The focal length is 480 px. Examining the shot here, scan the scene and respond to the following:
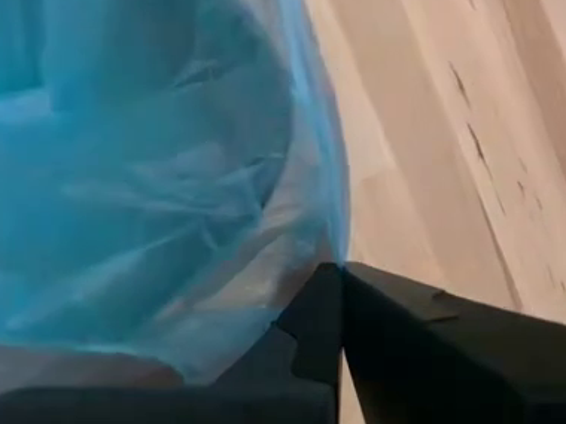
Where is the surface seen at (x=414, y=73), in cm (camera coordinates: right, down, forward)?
(8.5, -9.0, 30.7)

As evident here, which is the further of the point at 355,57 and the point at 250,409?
the point at 355,57

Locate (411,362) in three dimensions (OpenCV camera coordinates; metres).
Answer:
(0.018, 0.021, 0.068)

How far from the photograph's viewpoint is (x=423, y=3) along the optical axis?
0.305 metres

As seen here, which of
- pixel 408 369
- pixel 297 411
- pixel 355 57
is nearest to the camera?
pixel 297 411

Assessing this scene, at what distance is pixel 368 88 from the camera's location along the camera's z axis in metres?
0.306

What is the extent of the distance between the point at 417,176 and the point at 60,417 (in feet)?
0.967

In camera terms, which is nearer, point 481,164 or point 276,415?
point 276,415

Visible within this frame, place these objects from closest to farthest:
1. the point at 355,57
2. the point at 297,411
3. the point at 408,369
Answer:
the point at 297,411 < the point at 408,369 < the point at 355,57

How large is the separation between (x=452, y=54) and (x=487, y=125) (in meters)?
0.052

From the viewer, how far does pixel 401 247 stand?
0.310 m

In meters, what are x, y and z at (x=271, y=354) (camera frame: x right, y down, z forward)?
(-0.001, 0.018, 0.062)

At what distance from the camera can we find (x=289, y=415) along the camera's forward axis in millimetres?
34

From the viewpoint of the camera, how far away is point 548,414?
0.134 feet

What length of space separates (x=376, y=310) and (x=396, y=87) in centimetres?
25.2

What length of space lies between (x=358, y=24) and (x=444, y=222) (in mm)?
139

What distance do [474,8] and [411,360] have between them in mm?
304

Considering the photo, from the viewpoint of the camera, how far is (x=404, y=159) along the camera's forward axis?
308 mm

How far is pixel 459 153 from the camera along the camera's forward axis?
12.20 inches

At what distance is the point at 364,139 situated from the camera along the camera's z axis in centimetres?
30.7

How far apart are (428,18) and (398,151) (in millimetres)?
88

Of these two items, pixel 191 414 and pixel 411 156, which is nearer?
pixel 191 414

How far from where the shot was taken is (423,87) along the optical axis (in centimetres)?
30.7
